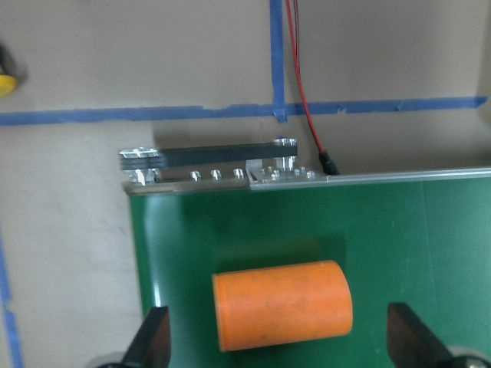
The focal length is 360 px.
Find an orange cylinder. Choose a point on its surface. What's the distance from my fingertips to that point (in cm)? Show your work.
Where the fingertips would meet: at (275, 312), depth ≈ 16.0 cm
Orange cylinder: at (273, 306), depth ≈ 21.7 cm
Forward = object depth - fingertip depth = 21.7 - 16.0 = 5.7 cm
Right of the fingertips ≈ 0.3 cm
Down from the fingertips ≈ 1.6 cm
Total distance = √(forward² + right² + down²) = √(5.7² + 0.3² + 1.6²) = 5.9 cm
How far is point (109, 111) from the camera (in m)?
0.28
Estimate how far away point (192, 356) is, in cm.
24.8
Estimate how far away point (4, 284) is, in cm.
29.9
